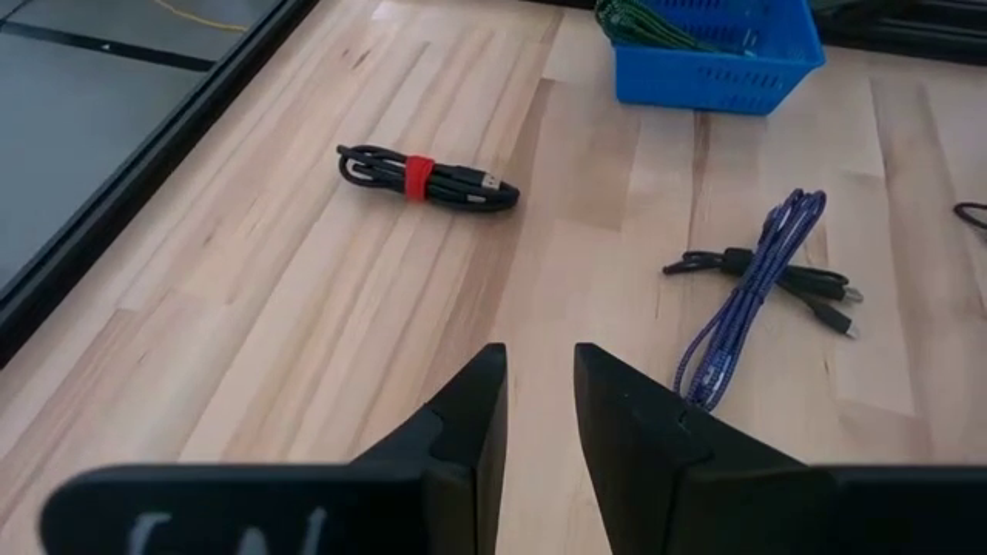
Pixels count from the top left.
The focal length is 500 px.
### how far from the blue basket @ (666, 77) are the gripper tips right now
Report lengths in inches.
13.6

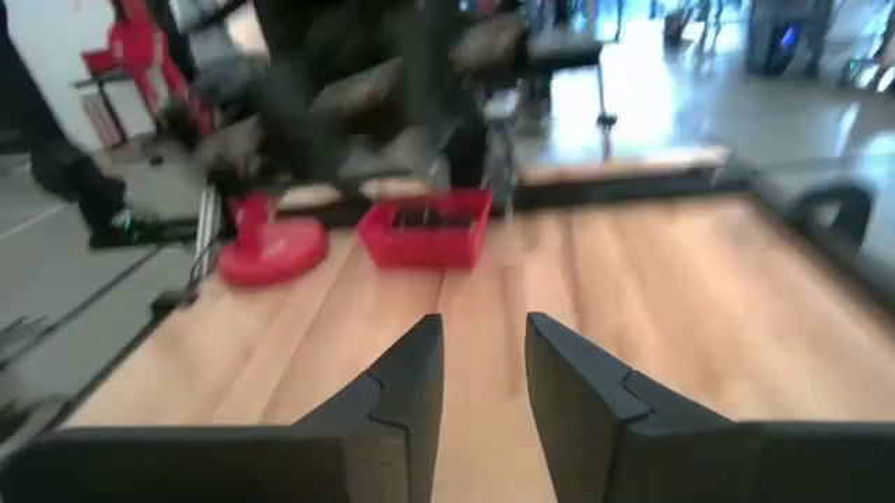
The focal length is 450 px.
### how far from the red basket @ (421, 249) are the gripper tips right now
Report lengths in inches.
16.2

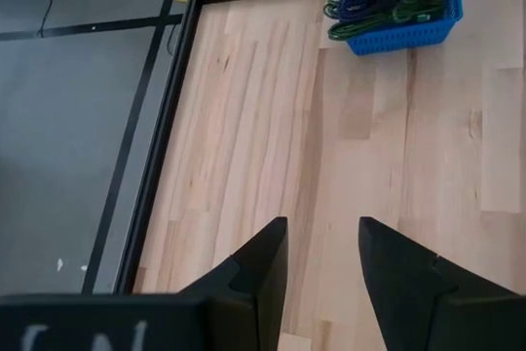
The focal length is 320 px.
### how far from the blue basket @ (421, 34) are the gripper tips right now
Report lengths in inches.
15.7

